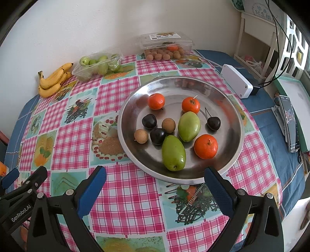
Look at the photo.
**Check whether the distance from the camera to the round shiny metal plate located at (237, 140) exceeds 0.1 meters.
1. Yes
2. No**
1.

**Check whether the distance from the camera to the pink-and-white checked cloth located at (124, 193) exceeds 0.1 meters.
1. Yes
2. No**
1.

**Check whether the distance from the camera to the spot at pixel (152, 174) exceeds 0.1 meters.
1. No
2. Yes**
2.

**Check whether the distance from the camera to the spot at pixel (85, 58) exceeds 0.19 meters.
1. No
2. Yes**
2.

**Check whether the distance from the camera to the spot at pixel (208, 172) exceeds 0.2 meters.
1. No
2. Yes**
1.

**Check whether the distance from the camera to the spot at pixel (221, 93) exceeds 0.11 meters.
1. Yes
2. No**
1.

